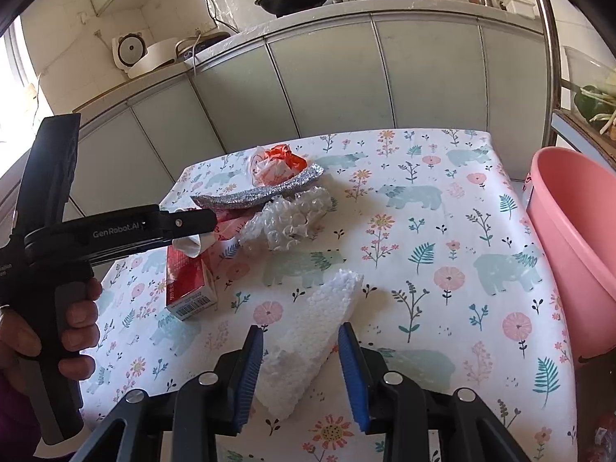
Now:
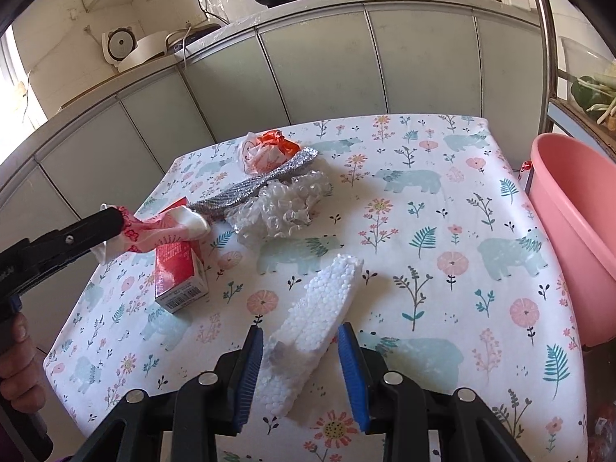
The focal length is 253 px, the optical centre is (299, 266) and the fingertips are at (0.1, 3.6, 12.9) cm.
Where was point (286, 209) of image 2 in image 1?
[286, 224]
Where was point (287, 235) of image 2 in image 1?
[286, 249]
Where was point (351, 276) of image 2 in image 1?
[351, 290]
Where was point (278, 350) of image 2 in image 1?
[281, 358]
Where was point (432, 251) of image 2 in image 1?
[429, 267]
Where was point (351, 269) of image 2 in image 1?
[351, 284]
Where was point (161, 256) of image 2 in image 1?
[172, 265]
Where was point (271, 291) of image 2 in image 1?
[276, 302]
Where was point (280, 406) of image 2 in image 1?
[282, 409]
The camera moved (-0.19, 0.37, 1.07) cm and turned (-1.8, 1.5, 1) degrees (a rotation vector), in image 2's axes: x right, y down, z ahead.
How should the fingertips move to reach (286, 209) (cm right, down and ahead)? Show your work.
Match in image 1: (286, 224)
Lens distortion: small
Corrected for the turn = (286, 224) rotated by (1.8, -1.5, -1) degrees = (278, 216)
Parallax in x = 278 - 286 = -8 px, too small to triangulate
Depth by eye: about 18.2 cm
Right of the camera = (x - centre x) * depth / focal length = (286 - 299) * 18.2 / 253 = -0.9 cm
Down from the camera = (y - centre y) * depth / focal length = (209 - 266) * 18.2 / 253 = -4.1 cm
From the fingertips = (right, down, depth) - fingertips = (-0.9, -4.1, 18.2) - (0.1, 3.6, 12.9) = (-1.0, -7.7, 5.3) cm
Between the fingers? no
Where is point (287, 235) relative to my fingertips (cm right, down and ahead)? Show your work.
Match in image 1: (286, 249)
Lens distortion: small
Corrected for the turn = (286, 249) rotated by (1.8, -1.5, -1) degrees = (279, 241)
Parallax in x = 279 - 287 = -8 px, too small to triangulate
Depth by eye: about 17.8 cm
Right of the camera = (x - centre x) * depth / focal length = (287 - 299) * 17.8 / 253 = -0.8 cm
Down from the camera = (y - centre y) * depth / focal length = (235 - 266) * 17.8 / 253 = -2.2 cm
From the fingertips = (right, down, depth) - fingertips = (-0.8, -2.2, 17.8) - (0.1, 3.6, 12.9) = (-0.9, -5.8, 4.9) cm
Between the fingers? no
